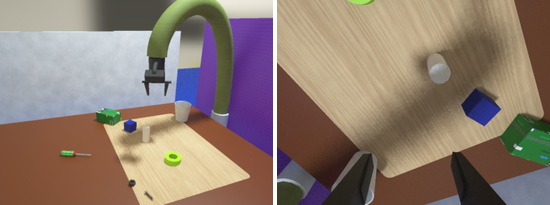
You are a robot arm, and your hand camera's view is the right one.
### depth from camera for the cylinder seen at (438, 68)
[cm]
23 centimetres

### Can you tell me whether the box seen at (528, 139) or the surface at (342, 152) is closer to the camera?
the box seen at (528, 139)

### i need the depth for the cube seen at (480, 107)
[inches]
11 inches

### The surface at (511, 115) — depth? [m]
0.34 metres

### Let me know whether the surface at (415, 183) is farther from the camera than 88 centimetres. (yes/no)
no

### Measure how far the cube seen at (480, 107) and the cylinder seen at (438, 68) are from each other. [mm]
113 millimetres

